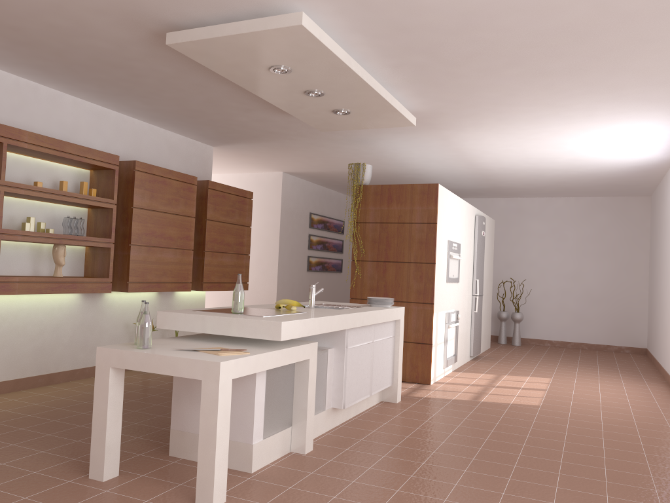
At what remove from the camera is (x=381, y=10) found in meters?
3.16

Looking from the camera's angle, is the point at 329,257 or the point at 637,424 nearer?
the point at 637,424

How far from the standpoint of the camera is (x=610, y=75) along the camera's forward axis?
13.0 ft

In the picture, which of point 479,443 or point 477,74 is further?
point 477,74

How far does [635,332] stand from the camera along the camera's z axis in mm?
9198

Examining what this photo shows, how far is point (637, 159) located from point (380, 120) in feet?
11.4

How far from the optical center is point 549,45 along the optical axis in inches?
138

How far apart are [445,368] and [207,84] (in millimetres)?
3739

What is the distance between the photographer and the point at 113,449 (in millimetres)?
2872

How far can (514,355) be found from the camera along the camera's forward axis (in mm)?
8230

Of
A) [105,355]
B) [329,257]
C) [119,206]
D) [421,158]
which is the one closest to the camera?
[105,355]

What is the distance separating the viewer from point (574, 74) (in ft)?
13.1

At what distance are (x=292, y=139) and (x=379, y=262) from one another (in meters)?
1.67

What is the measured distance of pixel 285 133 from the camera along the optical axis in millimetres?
6084

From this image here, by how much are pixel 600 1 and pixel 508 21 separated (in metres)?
0.48

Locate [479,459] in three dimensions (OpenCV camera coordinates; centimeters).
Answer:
(86, 123, 344)

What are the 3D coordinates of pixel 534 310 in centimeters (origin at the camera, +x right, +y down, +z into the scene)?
(338, 99, 982)

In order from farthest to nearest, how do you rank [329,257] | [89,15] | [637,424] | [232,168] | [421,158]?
1. [329,257]
2. [232,168]
3. [421,158]
4. [637,424]
5. [89,15]

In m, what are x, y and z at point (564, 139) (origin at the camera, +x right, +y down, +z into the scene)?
(2.30, -1.12, 5.82)

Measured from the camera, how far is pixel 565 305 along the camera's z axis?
31.6ft

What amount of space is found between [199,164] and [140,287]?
1.92 m

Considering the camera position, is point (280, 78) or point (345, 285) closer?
point (280, 78)

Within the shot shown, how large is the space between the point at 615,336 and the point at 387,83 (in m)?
6.95
